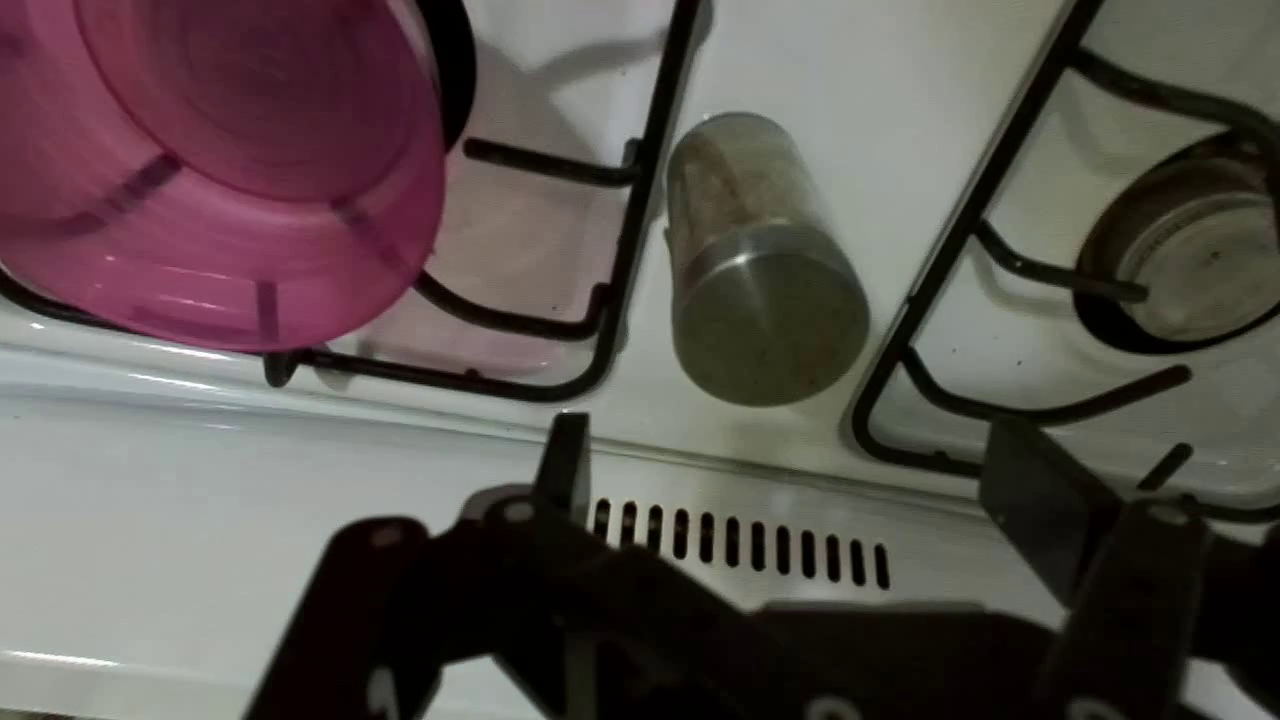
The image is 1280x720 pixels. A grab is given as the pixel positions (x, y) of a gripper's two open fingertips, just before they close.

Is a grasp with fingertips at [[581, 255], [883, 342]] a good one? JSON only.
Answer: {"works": true}

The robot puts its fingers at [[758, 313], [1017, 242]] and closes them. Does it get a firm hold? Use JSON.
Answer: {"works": false, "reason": "finger_hits_object"}

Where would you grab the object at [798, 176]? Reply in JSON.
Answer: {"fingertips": [[630, 297], [886, 232]]}

